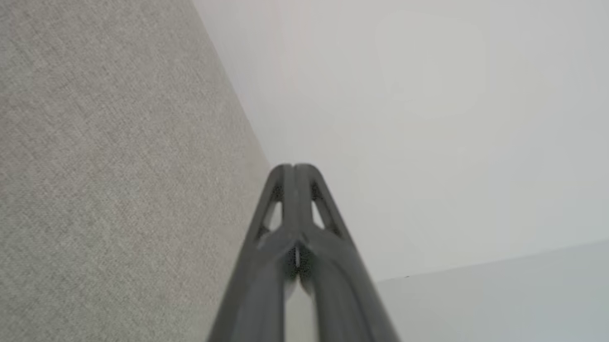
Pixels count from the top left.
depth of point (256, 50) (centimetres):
59.1
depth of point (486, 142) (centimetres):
62.9
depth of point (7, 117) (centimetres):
16.9
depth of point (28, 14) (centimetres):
18.6
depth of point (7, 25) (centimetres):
17.5
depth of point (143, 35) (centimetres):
27.5
